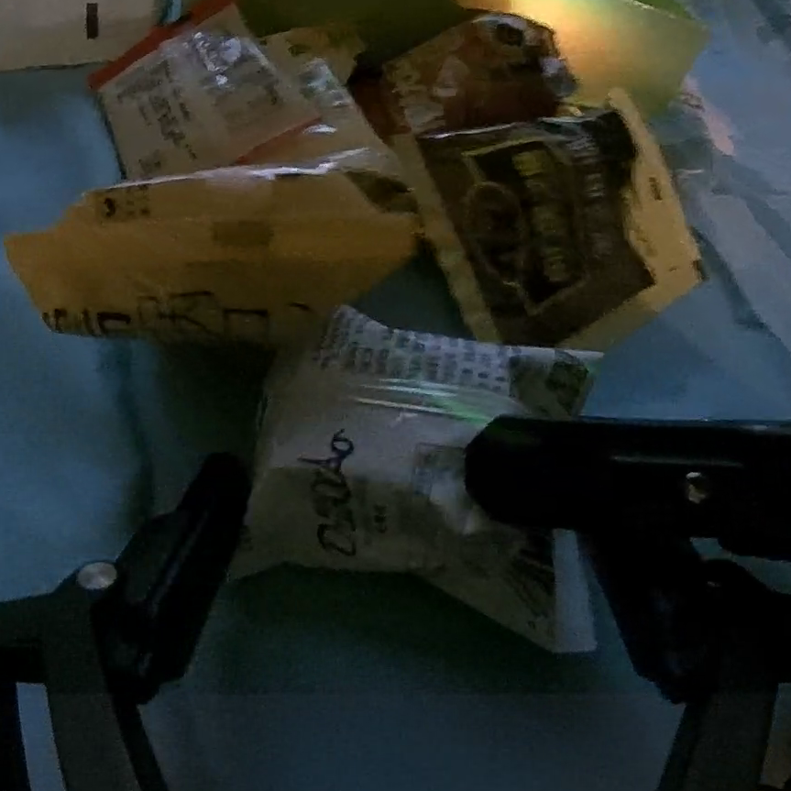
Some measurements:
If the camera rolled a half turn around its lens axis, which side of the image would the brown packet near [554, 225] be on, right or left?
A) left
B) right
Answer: A
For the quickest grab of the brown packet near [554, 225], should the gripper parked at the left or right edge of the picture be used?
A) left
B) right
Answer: B
